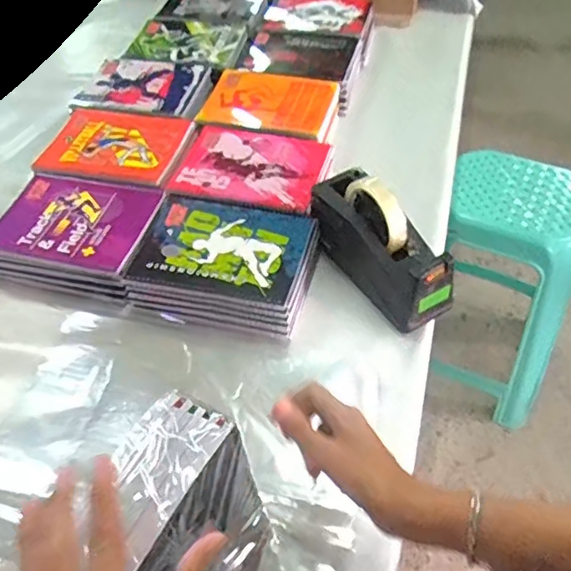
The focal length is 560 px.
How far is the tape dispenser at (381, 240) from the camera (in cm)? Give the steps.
Opposite edges: (319, 182), (443, 312)
Real size ≈ 21.7 cm
Size in the image = √((443 - 319)² + (312 - 182)²) = 180 px
Depth = focal length × real size / size in the image = 560 × 21.7 / 180 = 67.5 cm
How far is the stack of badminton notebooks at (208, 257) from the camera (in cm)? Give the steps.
Opposite edges: (135, 250), (311, 282)
Real size ≈ 22.4 cm
Size in the image = √((311 - 135)² + (282 - 250)²) = 179 px
Depth = focal length × real size / size in the image = 560 × 22.4 / 179 = 70.1 cm
